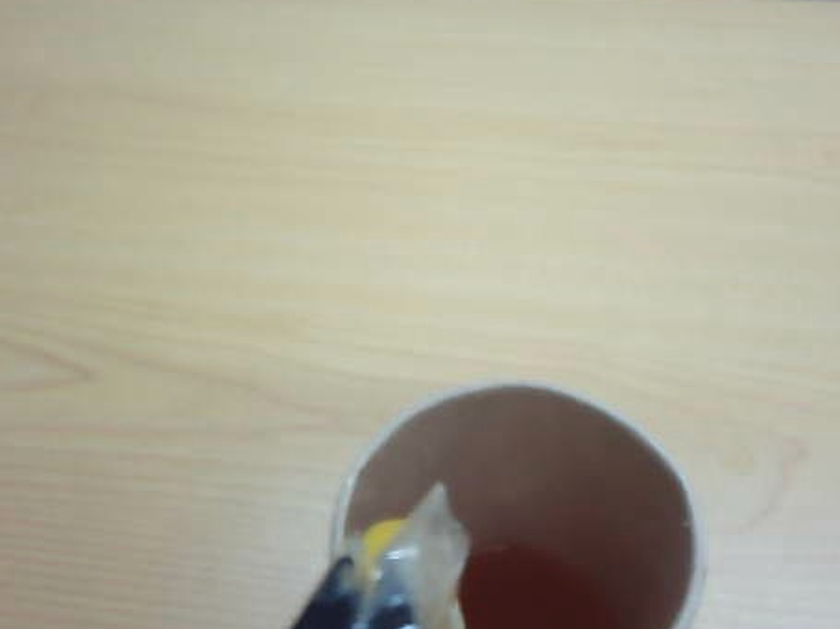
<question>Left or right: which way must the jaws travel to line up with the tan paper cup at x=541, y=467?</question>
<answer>right</answer>
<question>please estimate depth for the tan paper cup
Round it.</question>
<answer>20 cm</answer>
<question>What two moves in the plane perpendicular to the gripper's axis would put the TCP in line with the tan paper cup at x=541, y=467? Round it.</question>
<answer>right 3 cm, down 6 cm</answer>
